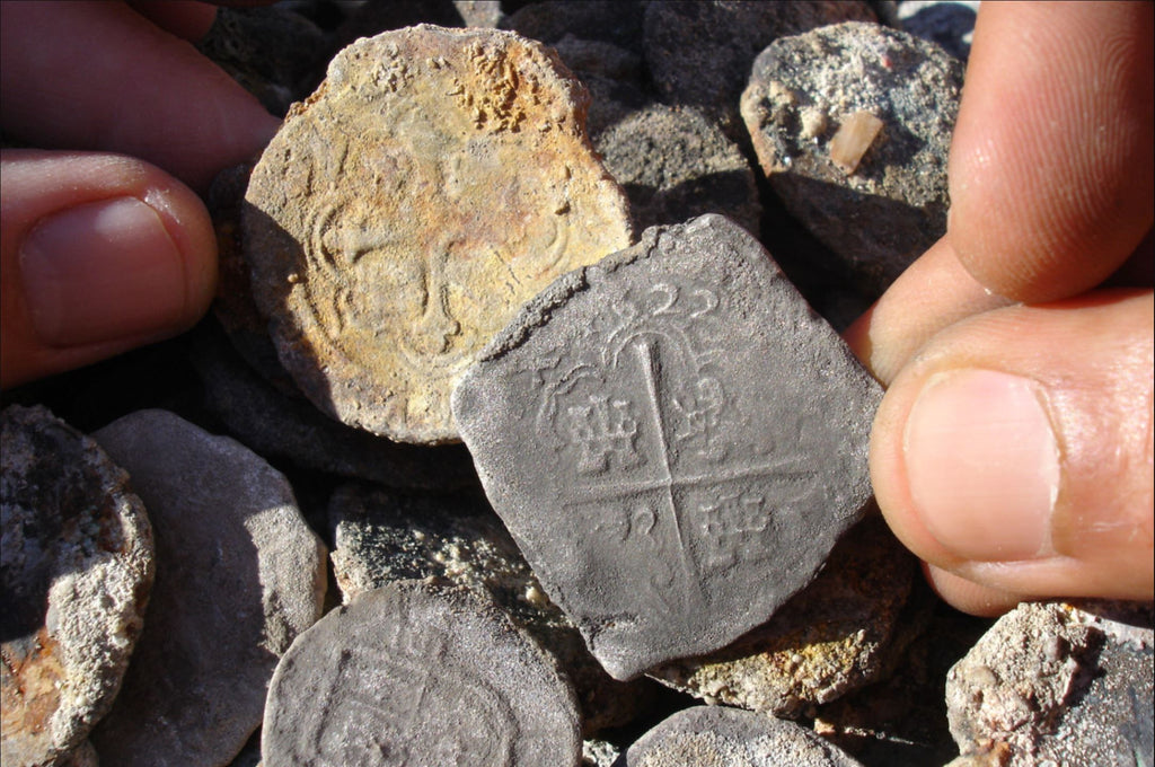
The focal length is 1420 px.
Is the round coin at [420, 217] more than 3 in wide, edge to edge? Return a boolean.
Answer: False
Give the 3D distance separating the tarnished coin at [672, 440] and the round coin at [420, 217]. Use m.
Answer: 0.030
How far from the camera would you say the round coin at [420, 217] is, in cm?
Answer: 12.4
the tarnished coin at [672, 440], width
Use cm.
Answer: 3.7
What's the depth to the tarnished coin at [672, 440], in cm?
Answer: 11.6
